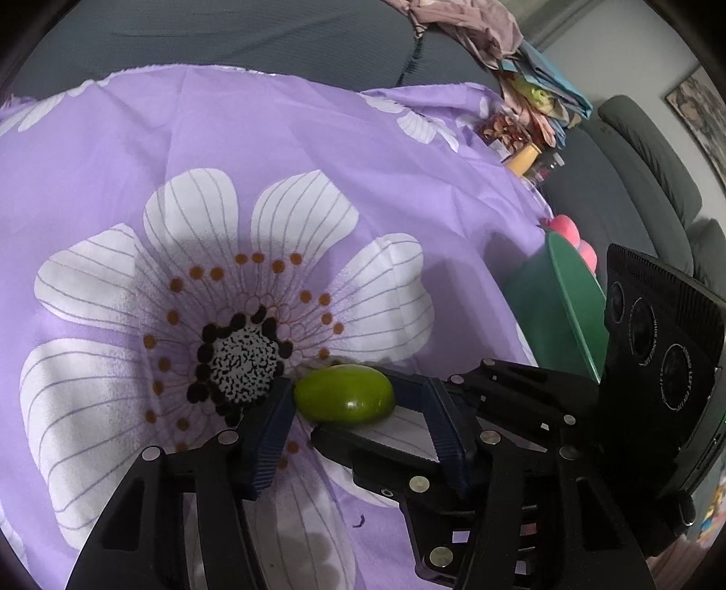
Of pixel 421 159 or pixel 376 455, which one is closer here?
pixel 376 455

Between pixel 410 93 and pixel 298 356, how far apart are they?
1.689ft

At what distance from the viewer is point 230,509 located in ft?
0.156

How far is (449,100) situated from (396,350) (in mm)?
517

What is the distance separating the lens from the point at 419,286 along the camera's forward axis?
17.3 cm

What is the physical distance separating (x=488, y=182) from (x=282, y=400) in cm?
44.5

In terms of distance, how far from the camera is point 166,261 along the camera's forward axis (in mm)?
93

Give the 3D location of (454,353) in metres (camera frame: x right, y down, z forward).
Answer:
(0.061, 0.028, 0.177)

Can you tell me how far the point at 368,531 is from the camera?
0.364 feet

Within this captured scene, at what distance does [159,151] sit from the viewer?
0.429 feet

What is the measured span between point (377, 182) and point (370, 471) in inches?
8.75

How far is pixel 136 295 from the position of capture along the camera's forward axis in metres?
0.082

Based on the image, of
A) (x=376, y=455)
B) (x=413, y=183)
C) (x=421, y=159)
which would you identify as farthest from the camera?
(x=421, y=159)

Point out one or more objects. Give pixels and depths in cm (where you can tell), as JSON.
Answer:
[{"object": "green bowl", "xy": [566, 312], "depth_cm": 16.0}, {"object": "green oval fruit", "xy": [344, 394], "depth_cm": 10.9}, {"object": "purple flowered cloth", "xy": [226, 150], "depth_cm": 15.9}, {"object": "grey sofa", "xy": [272, 36]}]

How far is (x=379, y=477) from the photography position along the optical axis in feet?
0.274

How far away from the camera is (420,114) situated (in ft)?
1.348

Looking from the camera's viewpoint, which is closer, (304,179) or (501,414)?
(501,414)

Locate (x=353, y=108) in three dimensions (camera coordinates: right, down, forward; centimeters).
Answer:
(-1.1, -26.4, 29.6)
